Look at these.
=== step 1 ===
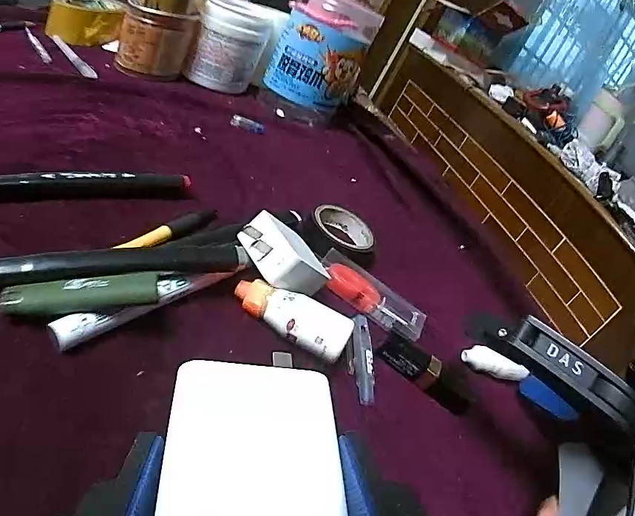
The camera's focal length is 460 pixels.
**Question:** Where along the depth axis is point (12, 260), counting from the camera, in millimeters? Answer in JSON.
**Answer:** {"result_mm": 185}

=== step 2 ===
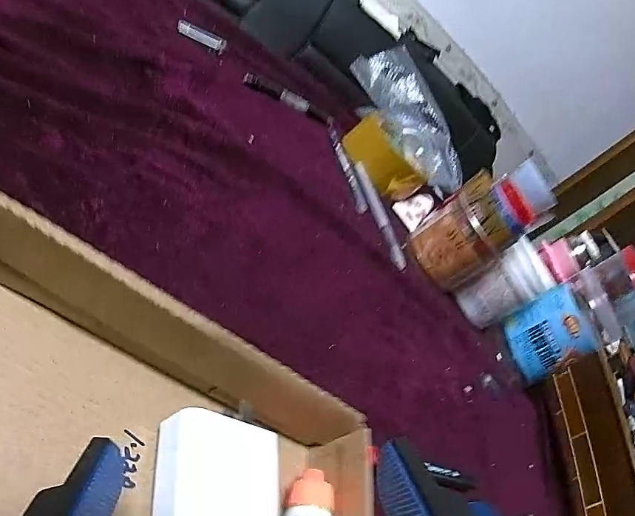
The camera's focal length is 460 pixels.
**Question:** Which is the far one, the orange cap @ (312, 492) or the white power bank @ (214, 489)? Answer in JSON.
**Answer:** {"result": "orange cap"}

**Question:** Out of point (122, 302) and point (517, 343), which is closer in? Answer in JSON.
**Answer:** {"result": "point (122, 302)"}

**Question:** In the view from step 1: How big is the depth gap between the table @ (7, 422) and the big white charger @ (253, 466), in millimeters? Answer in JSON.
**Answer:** {"result_mm": 56}

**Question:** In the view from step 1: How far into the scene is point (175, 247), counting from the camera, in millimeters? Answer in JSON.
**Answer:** {"result_mm": 235}

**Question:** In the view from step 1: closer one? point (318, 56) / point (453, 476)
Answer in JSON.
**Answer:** {"result": "point (453, 476)"}

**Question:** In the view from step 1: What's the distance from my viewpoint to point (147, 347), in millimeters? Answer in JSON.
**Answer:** {"result_mm": 213}

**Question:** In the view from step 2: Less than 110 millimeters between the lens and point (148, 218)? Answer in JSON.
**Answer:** {"result": false}

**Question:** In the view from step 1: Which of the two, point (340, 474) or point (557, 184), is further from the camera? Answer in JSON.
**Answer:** {"result": "point (557, 184)"}

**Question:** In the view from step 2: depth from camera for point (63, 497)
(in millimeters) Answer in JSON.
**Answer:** {"result_mm": 74}

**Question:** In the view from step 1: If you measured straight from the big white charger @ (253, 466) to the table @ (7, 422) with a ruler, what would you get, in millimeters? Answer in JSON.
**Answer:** {"result_mm": 130}

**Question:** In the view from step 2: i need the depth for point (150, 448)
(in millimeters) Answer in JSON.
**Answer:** {"result_mm": 153}

